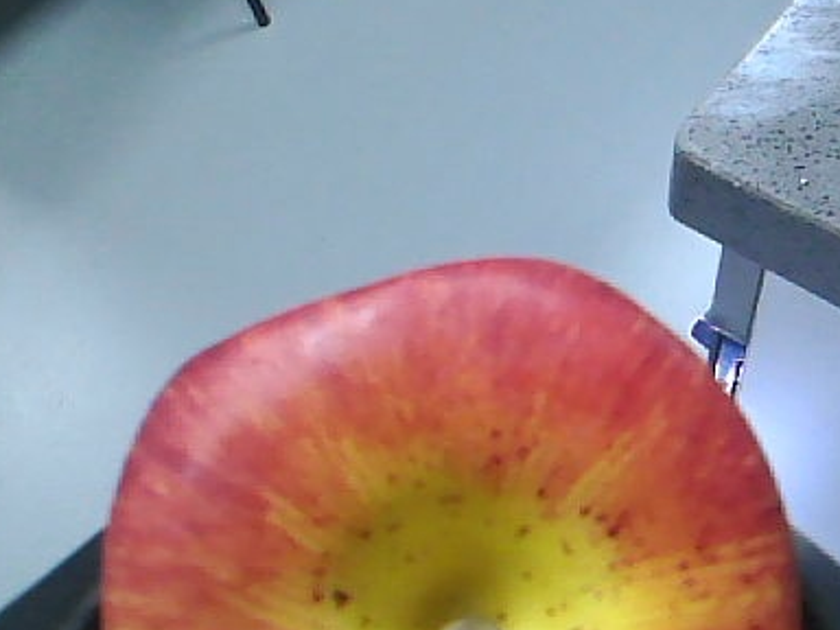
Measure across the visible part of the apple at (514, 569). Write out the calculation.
Real span ≈ 6.1 cm
Edges: (106, 569), (795, 569)
Apparent span = 795 - 106 = 689 px
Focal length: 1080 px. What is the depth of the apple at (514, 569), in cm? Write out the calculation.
Distance = focal length * real span / apparent span = 1080 * 6.1 / 689 = 9.6 cm
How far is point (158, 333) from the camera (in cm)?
138.8
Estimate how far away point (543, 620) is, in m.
0.094
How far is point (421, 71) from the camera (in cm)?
156.7
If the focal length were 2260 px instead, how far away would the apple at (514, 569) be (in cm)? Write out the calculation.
Distance = focal length * real span / apparent span = 2260 * 6.1 / 689 = 20.0 cm
